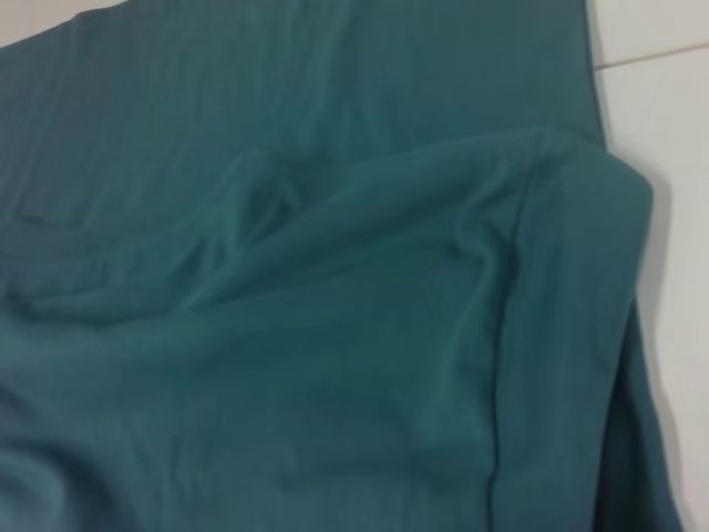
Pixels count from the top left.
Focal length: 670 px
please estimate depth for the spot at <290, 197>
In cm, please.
Approximately 33.3 cm.

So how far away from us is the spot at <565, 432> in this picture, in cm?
Estimated at 22.4 cm.

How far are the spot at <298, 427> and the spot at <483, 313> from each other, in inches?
Roughly 3.4 in.

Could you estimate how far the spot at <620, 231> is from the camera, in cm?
Approximately 25.5 cm.

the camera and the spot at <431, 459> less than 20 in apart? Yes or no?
Yes

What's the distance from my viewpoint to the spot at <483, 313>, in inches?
Around 10.0 in.

